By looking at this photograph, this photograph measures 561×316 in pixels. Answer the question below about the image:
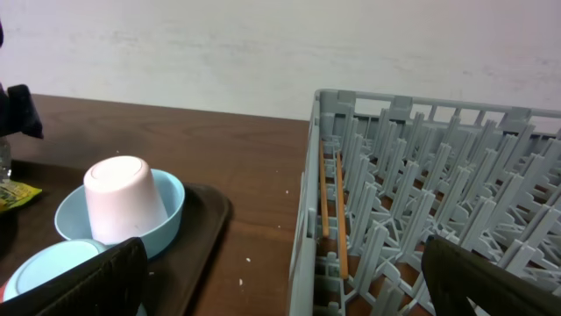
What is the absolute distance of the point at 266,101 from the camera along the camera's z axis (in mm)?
609

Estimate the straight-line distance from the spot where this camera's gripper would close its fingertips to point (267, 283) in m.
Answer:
0.199

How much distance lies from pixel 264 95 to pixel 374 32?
0.796 ft

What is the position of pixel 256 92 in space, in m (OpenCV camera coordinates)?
(-0.046, -0.136, 0.603)

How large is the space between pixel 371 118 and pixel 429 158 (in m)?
0.116

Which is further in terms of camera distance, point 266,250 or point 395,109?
point 395,109

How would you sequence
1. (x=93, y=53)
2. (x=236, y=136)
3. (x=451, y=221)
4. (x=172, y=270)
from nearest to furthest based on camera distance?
(x=172, y=270)
(x=451, y=221)
(x=236, y=136)
(x=93, y=53)

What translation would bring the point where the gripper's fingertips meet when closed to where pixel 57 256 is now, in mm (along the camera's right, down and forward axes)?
(-146, 32, 92)

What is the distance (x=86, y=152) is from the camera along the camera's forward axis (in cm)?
45.9

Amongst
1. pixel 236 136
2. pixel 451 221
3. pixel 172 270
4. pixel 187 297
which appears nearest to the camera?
pixel 187 297

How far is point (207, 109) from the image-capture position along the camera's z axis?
0.638 m

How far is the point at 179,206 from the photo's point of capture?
0.957 feet

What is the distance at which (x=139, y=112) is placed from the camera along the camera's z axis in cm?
60.8

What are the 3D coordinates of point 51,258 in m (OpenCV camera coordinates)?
(-0.150, 0.067, 0.186)

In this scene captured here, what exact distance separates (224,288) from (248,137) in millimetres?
316

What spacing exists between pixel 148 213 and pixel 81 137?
33.6 cm

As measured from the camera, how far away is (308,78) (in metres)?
0.573

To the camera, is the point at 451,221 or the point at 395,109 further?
the point at 395,109

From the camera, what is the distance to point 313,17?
0.520 metres

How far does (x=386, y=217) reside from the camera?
341mm

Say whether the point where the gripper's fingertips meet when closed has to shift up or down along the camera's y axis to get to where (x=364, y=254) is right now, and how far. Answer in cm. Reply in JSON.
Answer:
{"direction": "down", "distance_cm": 4.8}

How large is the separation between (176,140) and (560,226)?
0.557m

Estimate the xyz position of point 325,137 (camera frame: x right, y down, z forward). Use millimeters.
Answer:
(85, -35, 510)

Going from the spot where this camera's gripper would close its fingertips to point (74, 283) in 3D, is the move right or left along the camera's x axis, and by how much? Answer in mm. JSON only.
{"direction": "left", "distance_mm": 50}

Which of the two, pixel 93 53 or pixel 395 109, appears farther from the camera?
pixel 93 53

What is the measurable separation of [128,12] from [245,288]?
0.572 meters

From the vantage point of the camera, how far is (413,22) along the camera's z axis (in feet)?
1.640
